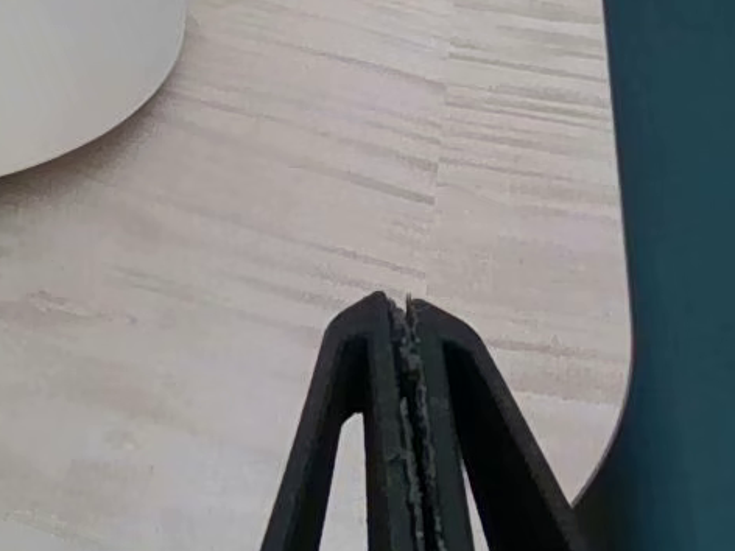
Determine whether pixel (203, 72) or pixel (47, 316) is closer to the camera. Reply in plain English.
The nearer one is pixel (47, 316).
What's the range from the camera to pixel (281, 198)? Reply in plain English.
Pixel (281, 198) sits about 13.9 in away.
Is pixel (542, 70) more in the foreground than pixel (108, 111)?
no
